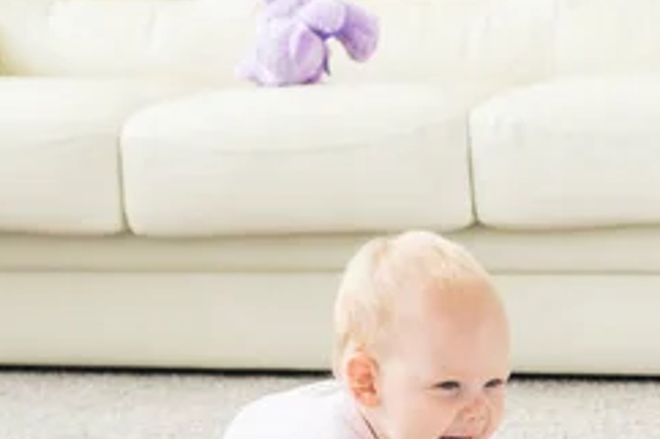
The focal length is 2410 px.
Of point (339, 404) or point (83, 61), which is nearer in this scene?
point (339, 404)

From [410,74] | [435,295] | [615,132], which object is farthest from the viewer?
[410,74]

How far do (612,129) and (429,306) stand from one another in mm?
1434

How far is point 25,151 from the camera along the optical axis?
3683 millimetres

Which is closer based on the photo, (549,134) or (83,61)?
(549,134)

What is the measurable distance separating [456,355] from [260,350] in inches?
65.5

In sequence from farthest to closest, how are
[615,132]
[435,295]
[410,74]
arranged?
1. [410,74]
2. [615,132]
3. [435,295]

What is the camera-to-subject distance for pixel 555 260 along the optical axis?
3552 millimetres

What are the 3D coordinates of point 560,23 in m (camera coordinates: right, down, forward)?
(0.39, -0.33, 4.05)

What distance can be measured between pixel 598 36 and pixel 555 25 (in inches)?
3.4

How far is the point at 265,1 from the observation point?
4.06 meters

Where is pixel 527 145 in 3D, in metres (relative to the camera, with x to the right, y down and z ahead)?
(0.29, -0.11, 3.48)

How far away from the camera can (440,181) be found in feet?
11.6

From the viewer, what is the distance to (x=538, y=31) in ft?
13.3

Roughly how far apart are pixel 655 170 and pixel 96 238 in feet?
2.94

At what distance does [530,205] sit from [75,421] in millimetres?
724

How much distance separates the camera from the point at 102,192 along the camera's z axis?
3.67m

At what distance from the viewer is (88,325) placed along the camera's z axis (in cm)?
379

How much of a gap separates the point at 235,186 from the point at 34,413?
447 millimetres

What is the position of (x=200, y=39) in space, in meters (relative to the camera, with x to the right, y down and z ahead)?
(-0.23, -0.31, 4.22)

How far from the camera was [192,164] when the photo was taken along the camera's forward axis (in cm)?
361

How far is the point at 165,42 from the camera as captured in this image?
4.24 meters
